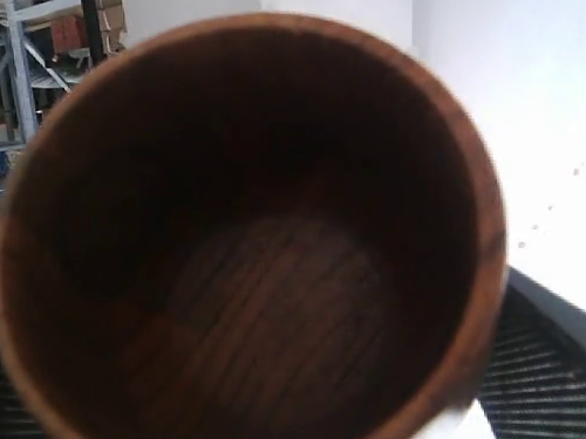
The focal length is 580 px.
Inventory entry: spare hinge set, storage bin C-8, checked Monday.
Q: how far away is the wooden cup located at (246, 255) from the camera in this shot
A rough figure will do.
A: ~13 cm
Q: The spot at pixel (416, 41) vs the spot at pixel (527, 383), which is nearer the lens?
A: The spot at pixel (527, 383)
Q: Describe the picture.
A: A close-up of the open end of a brown, round wooden container, with a pale wall, dark ridged surfaces and cluttered shelves behind it.
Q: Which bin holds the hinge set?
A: The hinge set is in bin C-8.
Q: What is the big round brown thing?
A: It looks like a wooden cup or bowl, seen from its open end.
Q: the spot at pixel (492, 413) or the spot at pixel (532, 234) nearer to camera
A: The spot at pixel (492, 413)
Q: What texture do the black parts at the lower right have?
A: Parallel ridges
